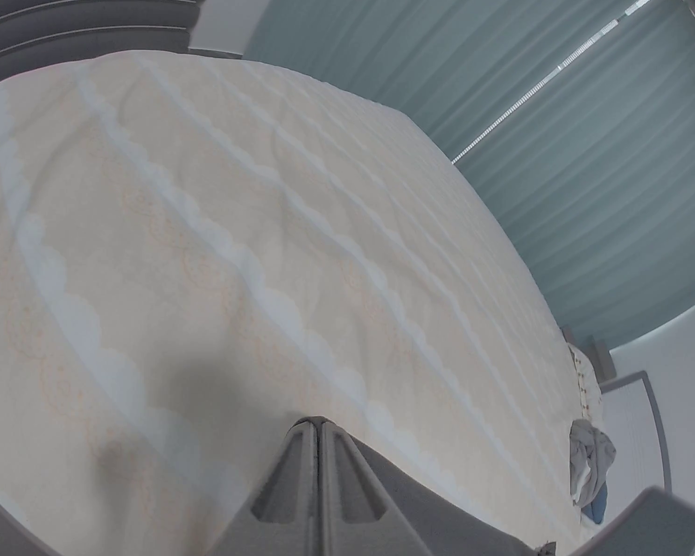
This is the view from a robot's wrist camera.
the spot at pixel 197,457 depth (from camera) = 0.064 meters
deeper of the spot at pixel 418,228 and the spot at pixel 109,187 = The spot at pixel 418,228
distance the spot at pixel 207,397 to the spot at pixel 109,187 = 0.122 meters
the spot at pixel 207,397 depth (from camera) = 0.078 meters
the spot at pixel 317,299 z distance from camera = 0.139 meters
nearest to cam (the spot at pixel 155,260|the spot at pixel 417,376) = The spot at pixel 155,260
